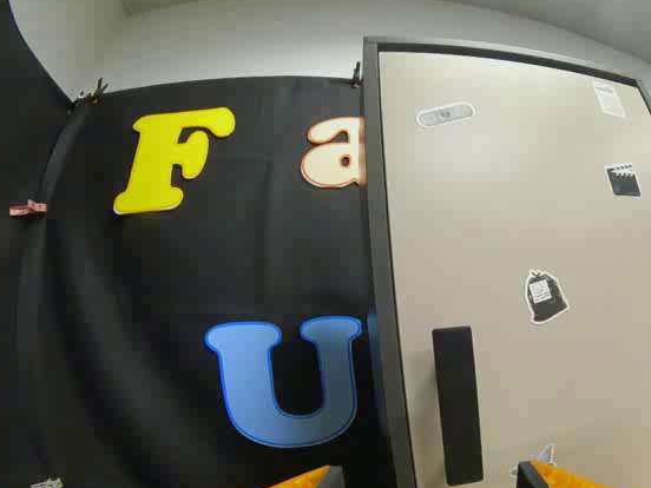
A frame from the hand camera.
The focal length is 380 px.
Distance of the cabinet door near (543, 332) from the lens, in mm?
273 millimeters.

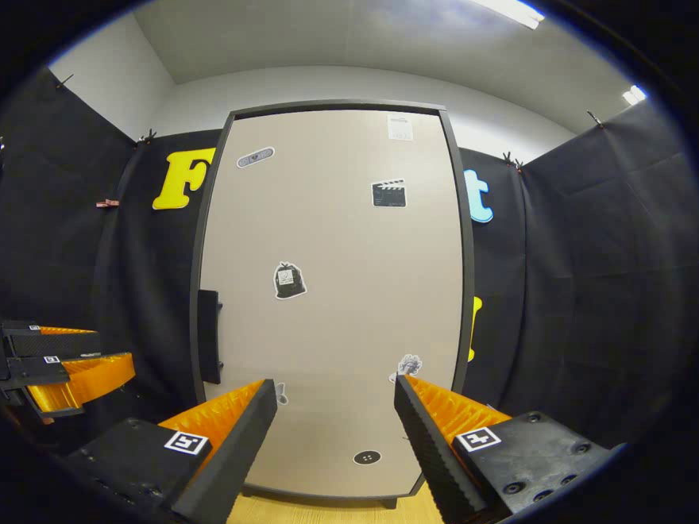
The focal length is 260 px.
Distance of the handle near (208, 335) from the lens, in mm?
273 millimeters.

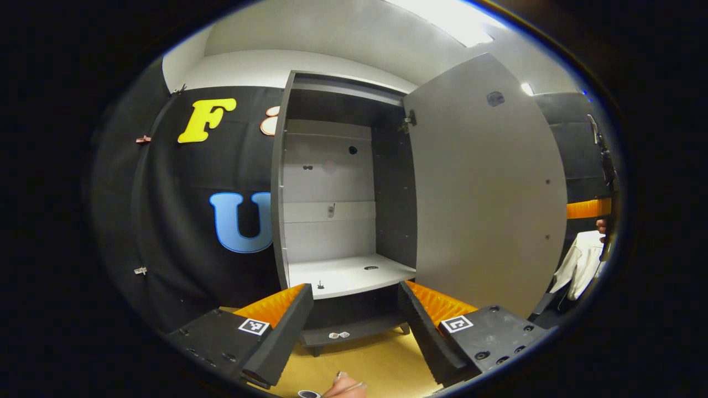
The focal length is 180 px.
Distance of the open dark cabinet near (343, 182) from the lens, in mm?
679 millimeters.

